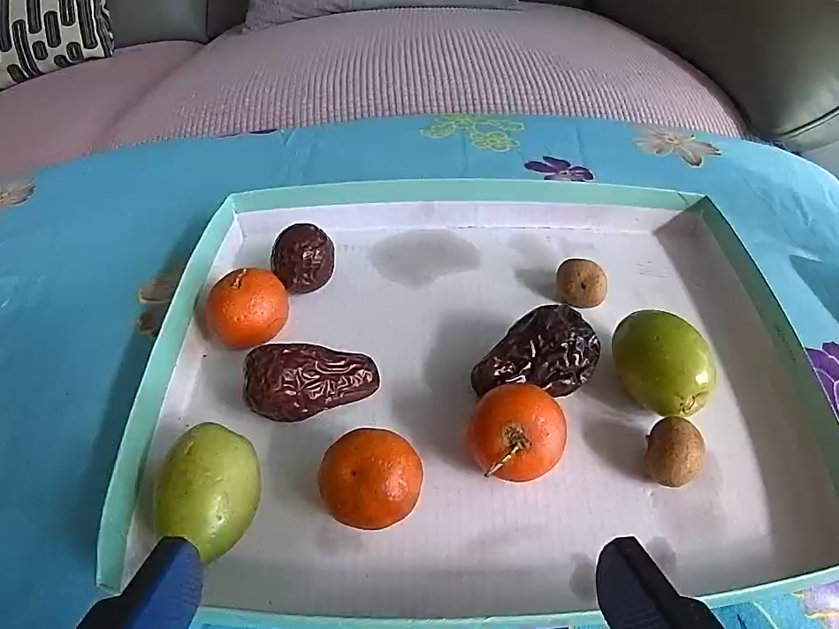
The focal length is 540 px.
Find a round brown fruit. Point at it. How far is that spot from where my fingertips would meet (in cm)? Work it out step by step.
Where the fingertips would meet: at (399, 544), depth ~ 12.9 cm
Round brown fruit: at (301, 256), depth ~ 24.7 cm
Forward = object depth - fingertip depth = 24.7 - 12.9 = 11.8 cm
Right of the fingertips ~ -4.5 cm
Down from the fingertips ~ -10.2 cm
Straight-line distance = sqrt(forward**2 + right**2 + down**2) = sqrt(11.8**2 + (-4.5)**2 + (-10.2)**2) = 16.2 cm
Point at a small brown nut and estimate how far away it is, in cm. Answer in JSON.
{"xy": [675, 451], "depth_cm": 18.0}
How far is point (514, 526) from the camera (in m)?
0.190
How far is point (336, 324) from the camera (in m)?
0.256
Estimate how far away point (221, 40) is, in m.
0.667
